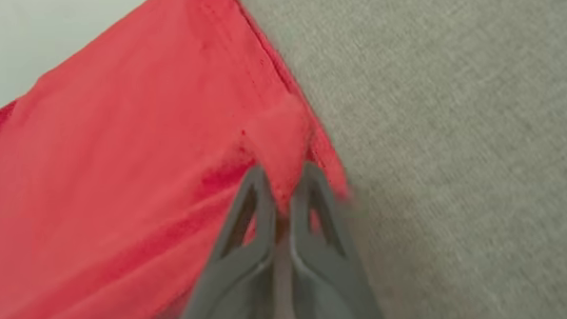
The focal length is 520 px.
- What's the spatial distance between the point at (x=147, y=107) and the point at (x=59, y=132), in cm?
- Approx. 6.9 centimeters
- What is the depth value of the point at (x=370, y=213), in cm?
- Approx. 16.1 centimeters
- Measure the point at (x=370, y=213) to the point at (x=447, y=128), straight line. In cm, please.
- Approx. 3.7 centimeters
- The point at (x=214, y=146) vs the point at (x=147, y=107), which is nearer the lens?
- The point at (x=214, y=146)
- how far is it the point at (x=104, y=23) to the point at (x=214, y=146)
In cm, please.
- Approx. 40.6 centimeters
